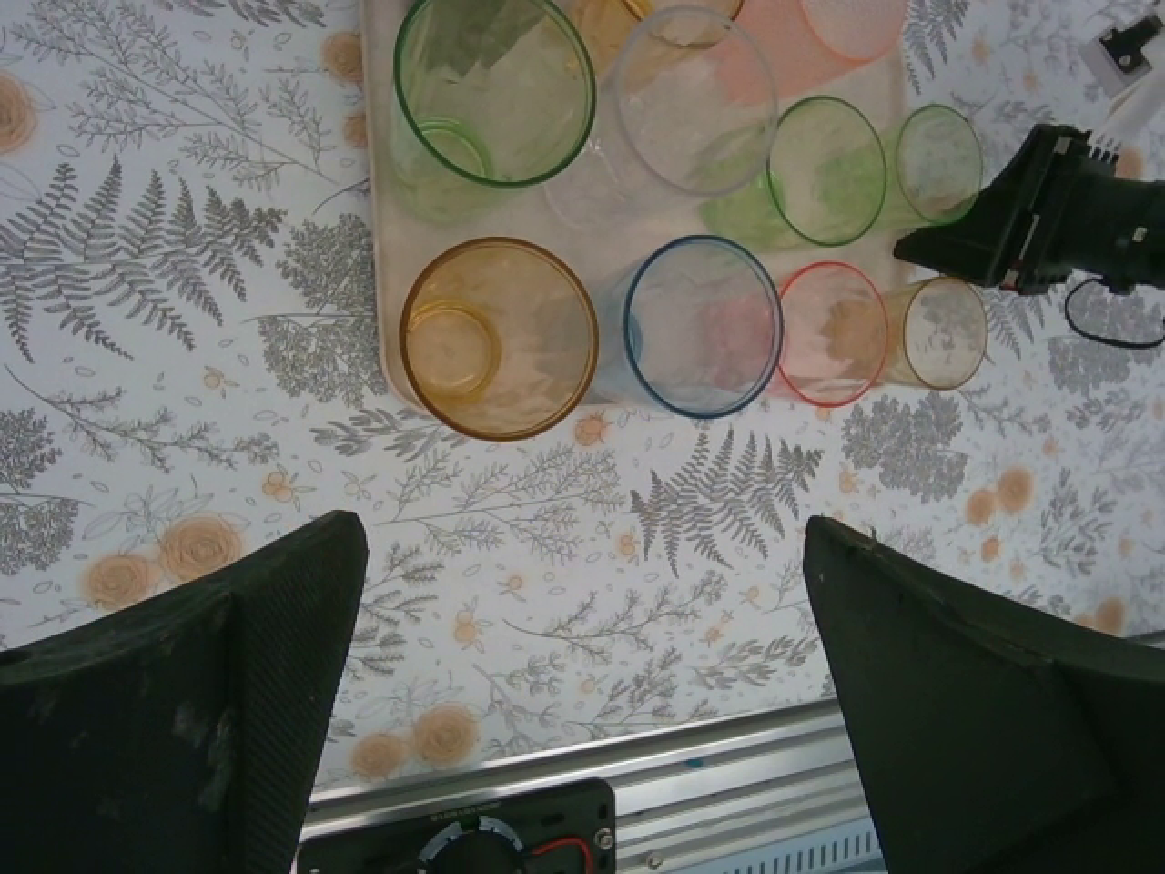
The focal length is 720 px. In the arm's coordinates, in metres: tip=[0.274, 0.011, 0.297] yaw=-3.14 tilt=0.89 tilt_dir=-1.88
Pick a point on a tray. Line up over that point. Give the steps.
Tray: pixel (386, 219)
Where the gripper would land: (417, 453)
Error right in the picture ≈ -0.017 m
Error up in the picture ≈ 0.134 m
Picture right, in the arm's axes = (cos(yaw), sin(yaw)) = (cos(-3.14), sin(-3.14)) = (-1.000, -0.002)
Picture up, in the arm's axes = (-sin(yaw), cos(yaw)) = (0.002, -1.000)
Move = error right * picture right + error up * picture up = -0.017 * (-1.000, -0.002) + 0.134 * (0.002, -1.000) = (0.017, -0.134) m
Target = tip + move = (0.274, 0.011) + (0.017, -0.134) = (0.291, -0.123) m
Distance to move = sqrt(0.017^2 + (-0.134)^2) = 0.135 m
Lined up before the move (within 0.02 m)? 0.135 >= 0.02, so no
